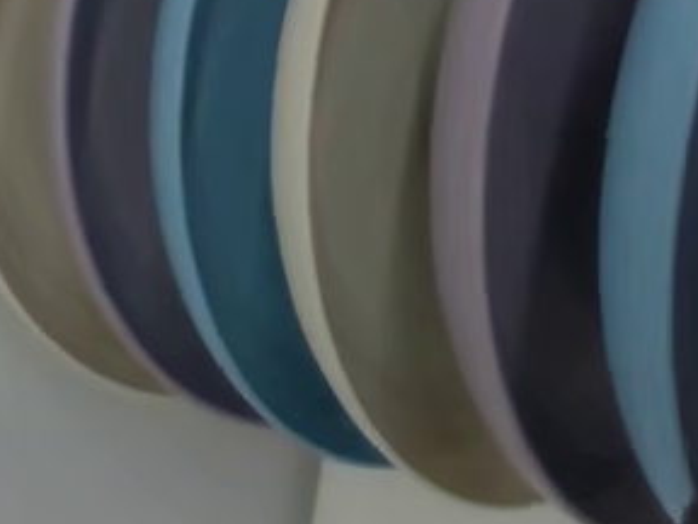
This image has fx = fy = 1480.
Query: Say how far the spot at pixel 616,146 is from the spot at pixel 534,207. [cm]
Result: 2.1 cm
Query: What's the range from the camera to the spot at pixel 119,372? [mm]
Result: 407 mm
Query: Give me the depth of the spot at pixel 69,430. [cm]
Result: 41.4 cm
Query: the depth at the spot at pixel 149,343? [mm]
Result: 359 mm
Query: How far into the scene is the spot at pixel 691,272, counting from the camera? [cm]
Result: 24.5 cm
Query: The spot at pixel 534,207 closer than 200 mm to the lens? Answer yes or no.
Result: no
